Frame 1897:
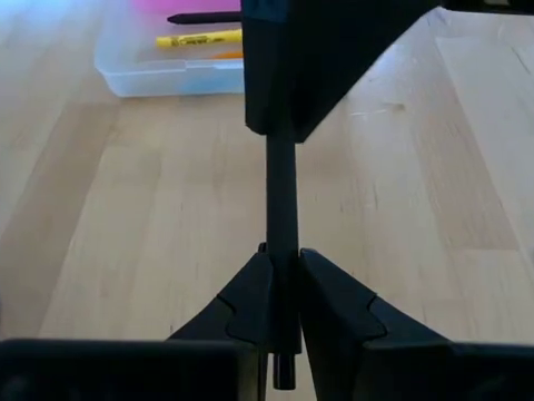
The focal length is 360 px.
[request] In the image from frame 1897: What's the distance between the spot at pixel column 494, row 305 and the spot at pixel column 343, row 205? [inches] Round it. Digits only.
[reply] 4
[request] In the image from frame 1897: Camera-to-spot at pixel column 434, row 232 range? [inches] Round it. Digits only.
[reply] 9
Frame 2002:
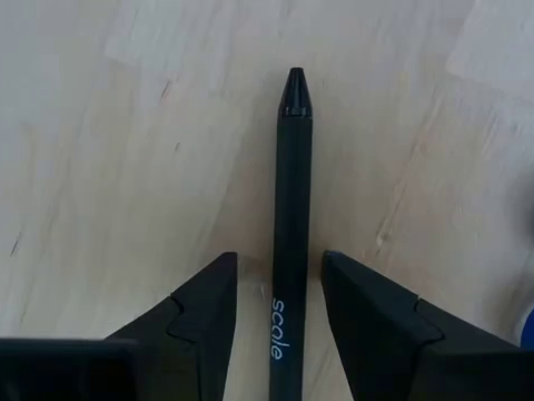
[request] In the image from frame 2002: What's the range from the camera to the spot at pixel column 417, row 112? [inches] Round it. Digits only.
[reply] 5
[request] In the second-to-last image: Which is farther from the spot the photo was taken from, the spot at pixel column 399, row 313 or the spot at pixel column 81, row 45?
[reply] spot at pixel column 81, row 45
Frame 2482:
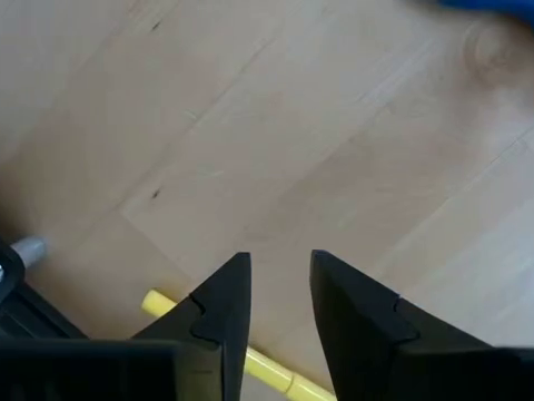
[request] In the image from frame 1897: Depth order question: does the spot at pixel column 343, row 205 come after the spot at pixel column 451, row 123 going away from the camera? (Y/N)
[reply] N
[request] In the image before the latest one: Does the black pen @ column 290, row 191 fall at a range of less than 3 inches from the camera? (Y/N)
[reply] N
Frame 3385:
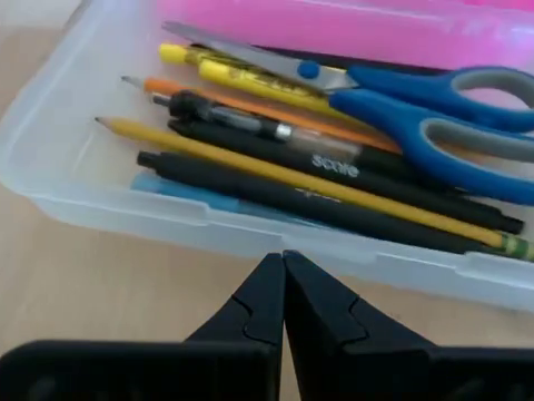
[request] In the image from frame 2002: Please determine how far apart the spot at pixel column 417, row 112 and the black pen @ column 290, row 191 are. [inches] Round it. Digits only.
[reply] 2
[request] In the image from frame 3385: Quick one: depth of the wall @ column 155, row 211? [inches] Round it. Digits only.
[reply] 5
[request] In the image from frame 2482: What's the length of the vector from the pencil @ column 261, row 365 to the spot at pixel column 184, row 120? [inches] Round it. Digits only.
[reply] 5
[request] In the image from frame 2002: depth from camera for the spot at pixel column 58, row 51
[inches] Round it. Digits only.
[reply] 4
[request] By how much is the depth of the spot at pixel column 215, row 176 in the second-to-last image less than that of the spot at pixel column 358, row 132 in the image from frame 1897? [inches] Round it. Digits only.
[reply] 4
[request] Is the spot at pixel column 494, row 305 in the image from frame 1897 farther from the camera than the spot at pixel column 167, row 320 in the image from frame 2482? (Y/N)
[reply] Y
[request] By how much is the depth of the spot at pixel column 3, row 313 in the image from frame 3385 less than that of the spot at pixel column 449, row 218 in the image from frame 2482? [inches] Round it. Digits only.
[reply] 3
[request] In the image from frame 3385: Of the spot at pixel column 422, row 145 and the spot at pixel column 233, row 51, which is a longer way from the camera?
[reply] spot at pixel column 233, row 51
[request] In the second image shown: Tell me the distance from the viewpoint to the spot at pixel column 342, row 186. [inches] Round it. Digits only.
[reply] 5
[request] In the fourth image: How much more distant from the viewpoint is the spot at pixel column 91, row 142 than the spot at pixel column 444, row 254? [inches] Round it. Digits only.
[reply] 1
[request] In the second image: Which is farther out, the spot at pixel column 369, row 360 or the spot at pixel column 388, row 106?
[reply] spot at pixel column 388, row 106
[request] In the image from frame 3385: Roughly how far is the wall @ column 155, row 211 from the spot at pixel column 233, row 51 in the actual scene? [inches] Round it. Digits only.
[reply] 4
